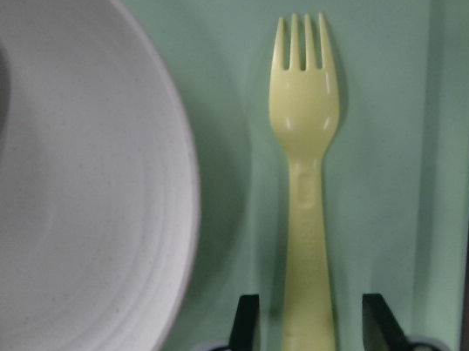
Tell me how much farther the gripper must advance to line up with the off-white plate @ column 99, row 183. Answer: 5 millimetres
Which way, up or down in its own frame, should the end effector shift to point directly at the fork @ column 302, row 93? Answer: Up
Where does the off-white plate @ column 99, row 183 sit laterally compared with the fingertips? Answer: Left 84 millimetres
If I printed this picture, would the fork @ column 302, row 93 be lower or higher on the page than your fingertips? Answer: Higher
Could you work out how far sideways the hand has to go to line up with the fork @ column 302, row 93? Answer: Left 3 millimetres
